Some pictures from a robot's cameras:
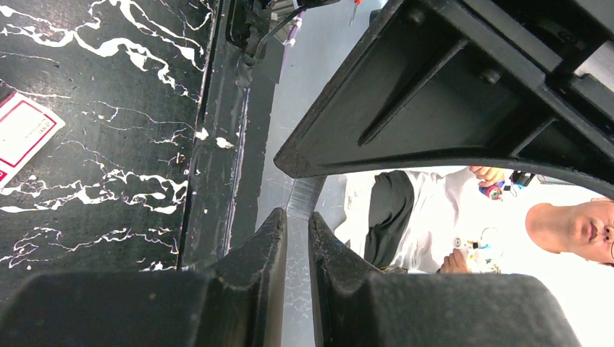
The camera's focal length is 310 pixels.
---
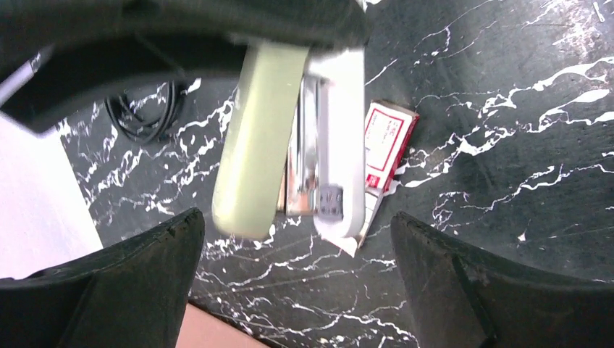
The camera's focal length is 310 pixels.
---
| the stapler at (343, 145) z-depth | 0.118 metres |
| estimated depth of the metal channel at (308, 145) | 0.115 metres |
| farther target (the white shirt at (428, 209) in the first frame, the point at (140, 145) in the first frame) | the white shirt at (428, 209) in the first frame |
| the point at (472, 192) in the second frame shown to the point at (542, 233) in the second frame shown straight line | 0.051 metres |
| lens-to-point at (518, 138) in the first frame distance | 0.104 metres |
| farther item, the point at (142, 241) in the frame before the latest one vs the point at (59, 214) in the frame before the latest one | the point at (142, 241) in the frame before the latest one |
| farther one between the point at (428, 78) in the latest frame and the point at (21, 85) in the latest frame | the point at (428, 78) in the latest frame |
